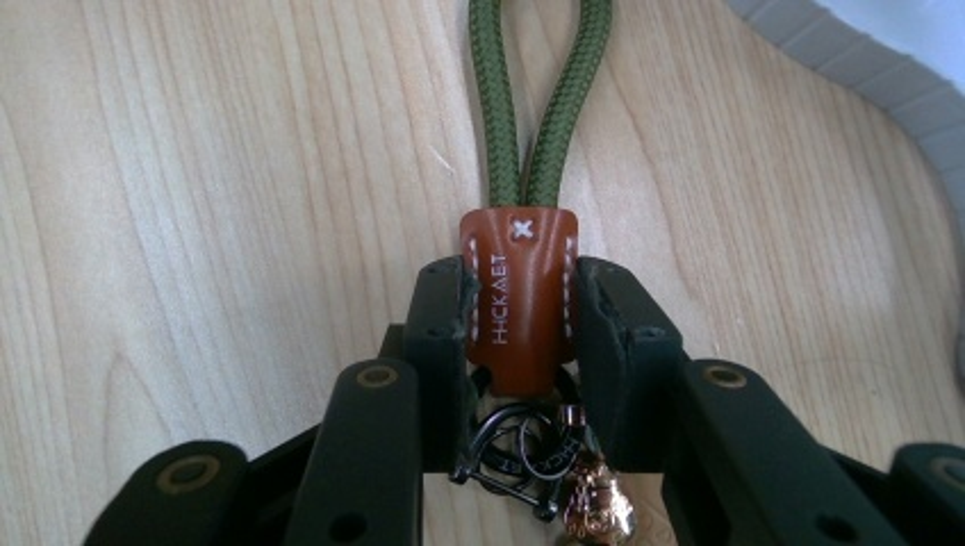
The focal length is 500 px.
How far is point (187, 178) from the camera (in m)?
0.110
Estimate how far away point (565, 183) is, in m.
0.113
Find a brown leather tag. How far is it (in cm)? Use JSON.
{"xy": [517, 237], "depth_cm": 8.7}
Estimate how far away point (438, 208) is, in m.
0.112
